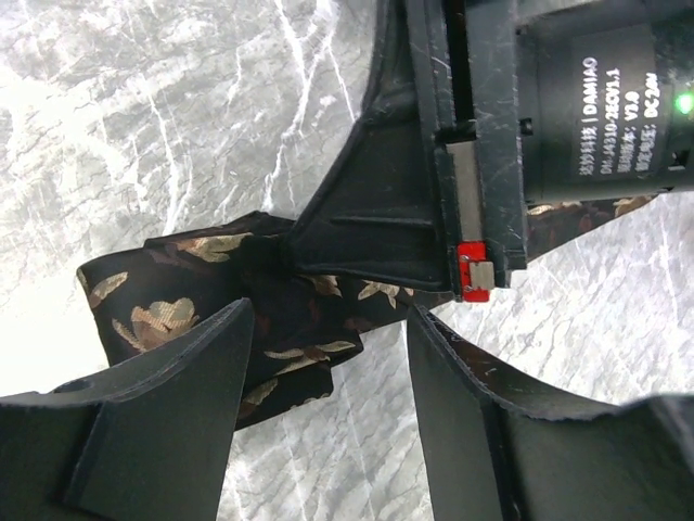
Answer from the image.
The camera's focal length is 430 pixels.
For this image, determine the depth of point (499, 16). Use inches. A rough figure will do.
4 inches from the camera.
Work out how far point (499, 16) is from point (286, 305). Use inches. A rough figure will do.
I get 5 inches.
So how far away from us is point (511, 47) in this picture? Use inches. A rough figure will do.
The camera is 4 inches from point (511, 47).
is point (681, 244) further away than 20 inches from cam
Return a boolean.
false
distance from point (681, 244) to point (511, 47)? Use inches. A rough figure will do.
Roughly 13 inches.
